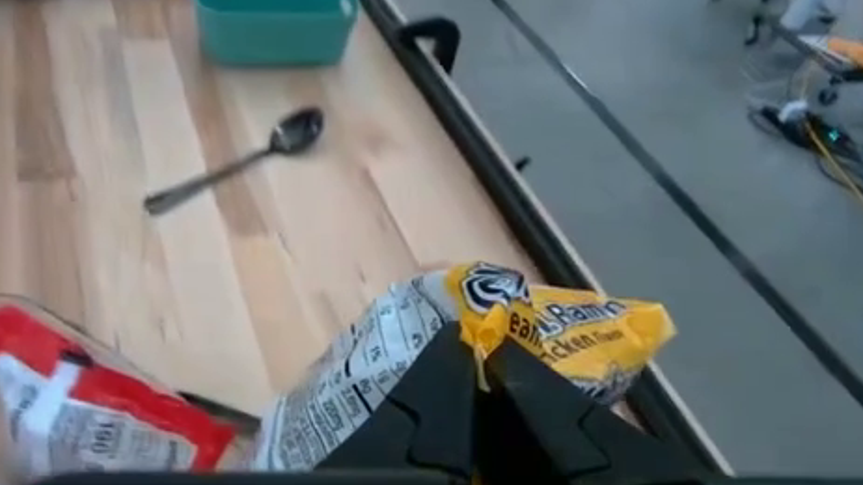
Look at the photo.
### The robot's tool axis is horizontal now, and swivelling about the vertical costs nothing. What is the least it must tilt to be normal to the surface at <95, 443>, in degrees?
52 degrees

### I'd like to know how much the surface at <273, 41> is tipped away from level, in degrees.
86 degrees

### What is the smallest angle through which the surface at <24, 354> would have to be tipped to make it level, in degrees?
22 degrees

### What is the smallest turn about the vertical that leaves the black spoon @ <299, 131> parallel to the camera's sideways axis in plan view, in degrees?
46 degrees

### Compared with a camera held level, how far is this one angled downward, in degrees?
45 degrees

